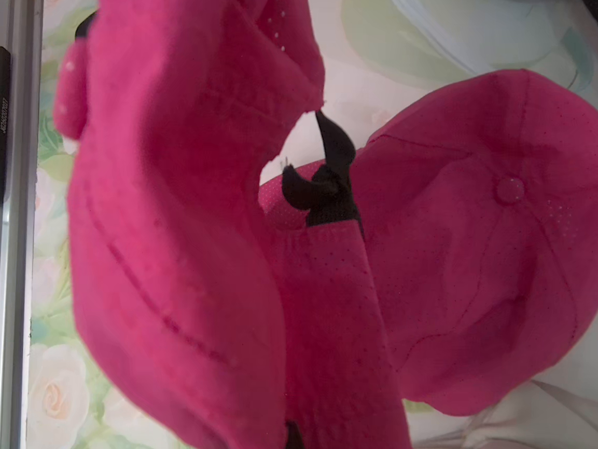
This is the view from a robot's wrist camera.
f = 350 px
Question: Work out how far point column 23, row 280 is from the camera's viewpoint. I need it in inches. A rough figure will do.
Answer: 13

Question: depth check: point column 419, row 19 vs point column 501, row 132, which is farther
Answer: point column 419, row 19

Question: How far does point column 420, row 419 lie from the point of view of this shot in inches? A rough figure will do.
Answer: 9

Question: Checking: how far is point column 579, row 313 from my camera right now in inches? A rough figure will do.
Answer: 8

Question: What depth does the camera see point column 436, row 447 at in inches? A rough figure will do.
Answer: 8

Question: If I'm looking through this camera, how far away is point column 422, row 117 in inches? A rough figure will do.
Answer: 9

